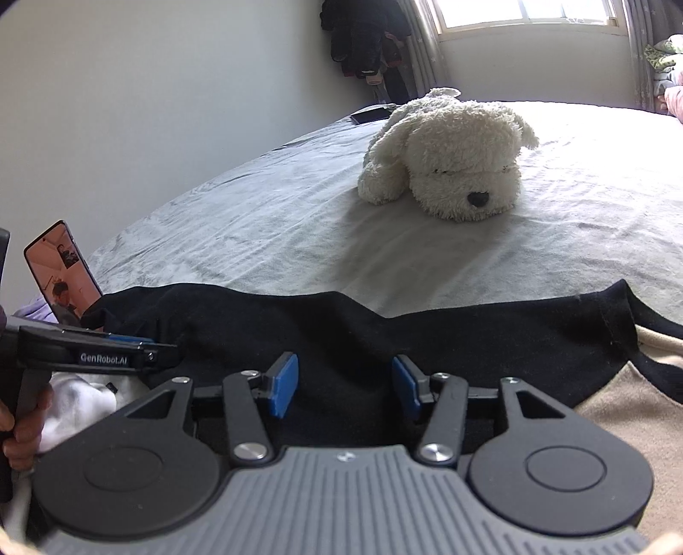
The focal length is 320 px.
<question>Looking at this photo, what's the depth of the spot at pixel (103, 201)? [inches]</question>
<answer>I'd say 45.4 in.</answer>
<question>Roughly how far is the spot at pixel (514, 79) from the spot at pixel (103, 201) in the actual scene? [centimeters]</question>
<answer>That's roughly 257.5 cm.</answer>
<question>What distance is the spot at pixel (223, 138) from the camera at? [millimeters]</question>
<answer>That's 1540 mm.</answer>
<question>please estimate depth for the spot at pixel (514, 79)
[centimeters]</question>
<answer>The spot at pixel (514, 79) sits about 161.7 cm away.</answer>
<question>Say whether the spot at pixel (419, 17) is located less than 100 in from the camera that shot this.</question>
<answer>yes</answer>
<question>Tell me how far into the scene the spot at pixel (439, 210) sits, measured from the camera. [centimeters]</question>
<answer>Approximately 29.5 cm.</answer>
